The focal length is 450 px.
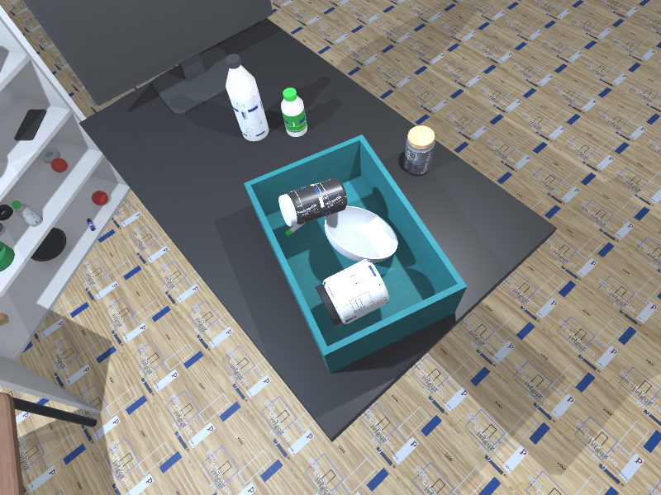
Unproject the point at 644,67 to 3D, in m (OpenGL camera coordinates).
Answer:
(1.562, 0.899, -2.220)

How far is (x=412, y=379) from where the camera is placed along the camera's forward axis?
1.58 m

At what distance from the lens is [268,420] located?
155.4 cm

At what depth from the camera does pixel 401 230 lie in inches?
35.25

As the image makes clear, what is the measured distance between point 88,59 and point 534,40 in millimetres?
2248

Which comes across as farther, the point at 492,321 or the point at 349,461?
the point at 492,321

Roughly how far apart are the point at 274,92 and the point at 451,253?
2.063 feet

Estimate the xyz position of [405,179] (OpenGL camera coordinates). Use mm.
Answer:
(167, 152, -995)

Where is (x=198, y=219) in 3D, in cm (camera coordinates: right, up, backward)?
(-29.2, 6.1, -98.7)

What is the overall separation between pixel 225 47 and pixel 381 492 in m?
1.44

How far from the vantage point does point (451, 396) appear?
154.4 centimetres

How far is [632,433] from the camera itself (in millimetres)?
1444

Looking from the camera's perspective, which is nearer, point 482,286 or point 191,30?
point 482,286

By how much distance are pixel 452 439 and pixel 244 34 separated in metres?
1.43

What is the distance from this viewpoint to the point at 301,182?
3.064 feet

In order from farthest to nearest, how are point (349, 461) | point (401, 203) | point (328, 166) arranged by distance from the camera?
point (349, 461)
point (328, 166)
point (401, 203)

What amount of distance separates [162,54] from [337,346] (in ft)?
2.78

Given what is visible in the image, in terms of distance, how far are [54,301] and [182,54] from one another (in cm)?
126.3

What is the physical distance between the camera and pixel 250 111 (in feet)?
3.30

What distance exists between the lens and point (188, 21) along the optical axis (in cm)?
107.2

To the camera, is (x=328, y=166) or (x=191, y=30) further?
(x=191, y=30)

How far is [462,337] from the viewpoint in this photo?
164.1cm

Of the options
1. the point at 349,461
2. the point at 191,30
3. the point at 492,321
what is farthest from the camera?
the point at 492,321
